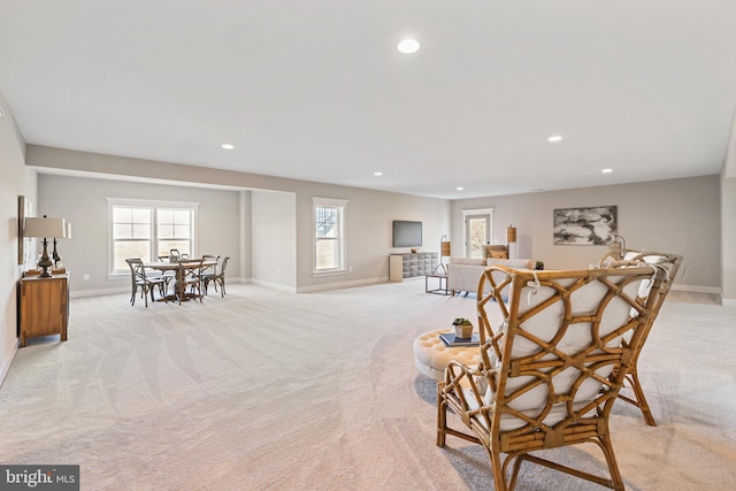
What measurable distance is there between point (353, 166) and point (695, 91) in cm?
450

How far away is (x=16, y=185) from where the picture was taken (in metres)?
3.97

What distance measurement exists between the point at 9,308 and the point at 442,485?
169 inches

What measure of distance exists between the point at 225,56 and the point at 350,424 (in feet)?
8.69

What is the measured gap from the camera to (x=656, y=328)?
4.76 metres

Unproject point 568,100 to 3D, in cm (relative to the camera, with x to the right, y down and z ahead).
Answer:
(186, -134, 337)

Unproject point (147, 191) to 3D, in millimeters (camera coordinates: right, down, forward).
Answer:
(-4844, -1189, 7996)

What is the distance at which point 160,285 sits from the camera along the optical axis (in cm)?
687

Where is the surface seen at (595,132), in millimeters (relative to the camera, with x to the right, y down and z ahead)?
(2760, -1370, 4418)

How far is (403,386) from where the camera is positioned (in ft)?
9.63

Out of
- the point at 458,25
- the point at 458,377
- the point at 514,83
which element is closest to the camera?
the point at 458,377

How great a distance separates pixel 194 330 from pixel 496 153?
194 inches

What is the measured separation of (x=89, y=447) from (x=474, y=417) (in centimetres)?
218

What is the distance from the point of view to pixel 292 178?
768 centimetres

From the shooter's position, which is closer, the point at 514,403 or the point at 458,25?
the point at 514,403

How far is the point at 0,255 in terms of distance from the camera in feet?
10.1

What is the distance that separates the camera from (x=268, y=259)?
8.81 metres

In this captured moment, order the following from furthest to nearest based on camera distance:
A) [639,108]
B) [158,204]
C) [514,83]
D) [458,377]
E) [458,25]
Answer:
1. [158,204]
2. [639,108]
3. [514,83]
4. [458,25]
5. [458,377]

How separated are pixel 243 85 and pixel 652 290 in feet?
10.2

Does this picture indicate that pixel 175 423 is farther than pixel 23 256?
No

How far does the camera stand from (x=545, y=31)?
224 centimetres

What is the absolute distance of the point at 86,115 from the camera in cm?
377

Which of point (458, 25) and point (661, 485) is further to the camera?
point (458, 25)
